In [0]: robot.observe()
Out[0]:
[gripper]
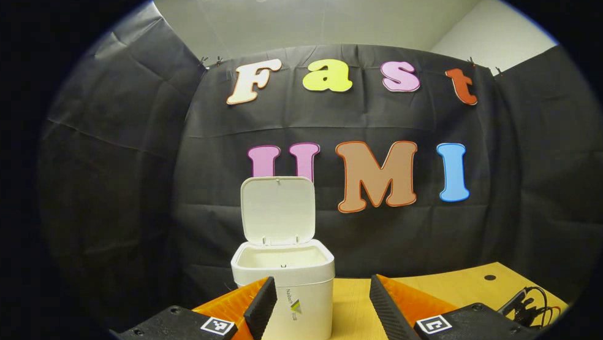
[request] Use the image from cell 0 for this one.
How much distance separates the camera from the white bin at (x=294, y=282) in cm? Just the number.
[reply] 28.5
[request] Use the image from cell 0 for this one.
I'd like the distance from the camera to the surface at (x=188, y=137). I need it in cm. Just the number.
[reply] 89.3
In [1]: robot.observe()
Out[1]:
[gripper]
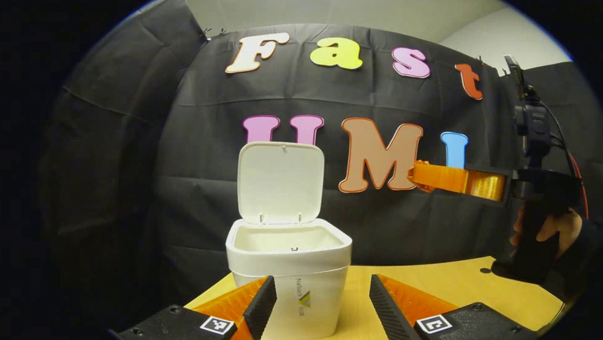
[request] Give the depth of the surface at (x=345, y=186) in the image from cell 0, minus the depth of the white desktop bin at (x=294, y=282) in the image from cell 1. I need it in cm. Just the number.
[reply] 47.9
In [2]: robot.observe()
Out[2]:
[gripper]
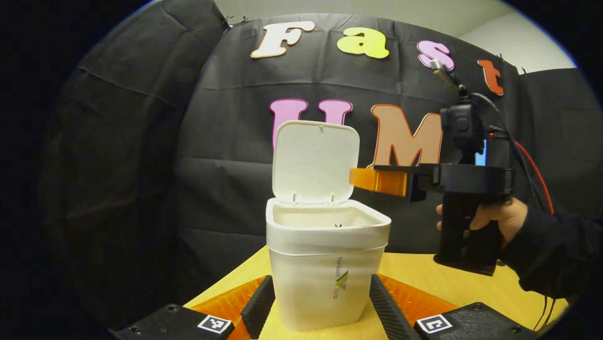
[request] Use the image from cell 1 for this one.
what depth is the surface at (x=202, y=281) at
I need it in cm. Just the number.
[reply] 69.8
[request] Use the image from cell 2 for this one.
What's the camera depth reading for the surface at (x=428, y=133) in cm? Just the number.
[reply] 61.2
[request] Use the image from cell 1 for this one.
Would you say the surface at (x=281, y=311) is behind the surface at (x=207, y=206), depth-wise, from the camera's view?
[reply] no
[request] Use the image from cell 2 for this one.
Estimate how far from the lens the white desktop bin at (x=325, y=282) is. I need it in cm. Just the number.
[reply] 25.0
